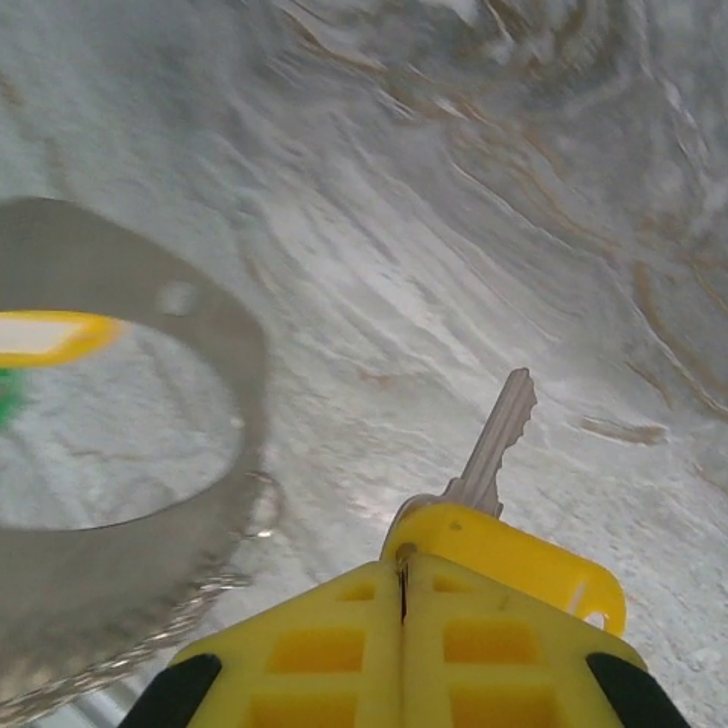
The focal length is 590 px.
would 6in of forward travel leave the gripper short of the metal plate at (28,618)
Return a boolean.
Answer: false
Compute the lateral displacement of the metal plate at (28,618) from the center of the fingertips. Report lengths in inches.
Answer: 6in left
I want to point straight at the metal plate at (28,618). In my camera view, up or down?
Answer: down
